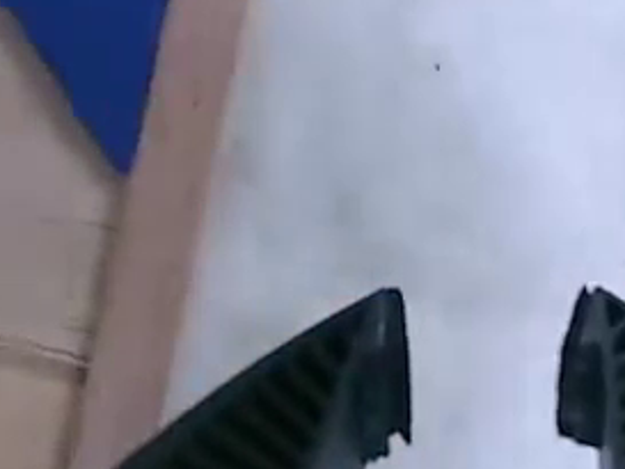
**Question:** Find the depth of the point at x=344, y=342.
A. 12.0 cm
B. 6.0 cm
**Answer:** A.

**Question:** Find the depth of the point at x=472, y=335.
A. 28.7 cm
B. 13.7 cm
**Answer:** B.

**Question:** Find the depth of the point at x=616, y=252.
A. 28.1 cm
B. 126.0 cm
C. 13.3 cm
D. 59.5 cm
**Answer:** C.

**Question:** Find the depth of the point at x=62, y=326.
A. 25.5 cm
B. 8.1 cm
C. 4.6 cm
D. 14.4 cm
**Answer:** D.

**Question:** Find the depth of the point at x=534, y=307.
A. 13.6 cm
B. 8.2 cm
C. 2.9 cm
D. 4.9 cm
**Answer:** A.

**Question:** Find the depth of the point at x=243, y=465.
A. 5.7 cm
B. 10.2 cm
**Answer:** B.

